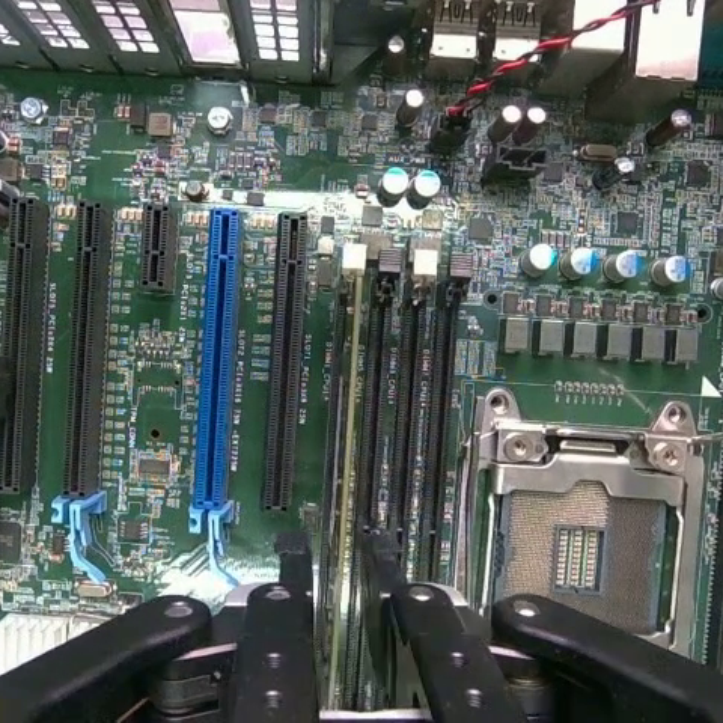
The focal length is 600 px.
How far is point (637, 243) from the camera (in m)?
0.186
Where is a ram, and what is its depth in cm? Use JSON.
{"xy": [345, 452], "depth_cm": 18.3}
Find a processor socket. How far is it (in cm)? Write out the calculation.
Location: (580, 527)
Opposite edges: (468, 512), (699, 529)
Size in the image = sqrt((699 - 468)^2 + (529 - 512)^2) = 232 px
Physical size ≈ 7.4 cm
Distance from the camera = focal length * physical size / size in the image = 600 * 7.4 / 232 = 19.1 cm
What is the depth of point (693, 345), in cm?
18.0
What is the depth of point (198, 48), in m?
0.170
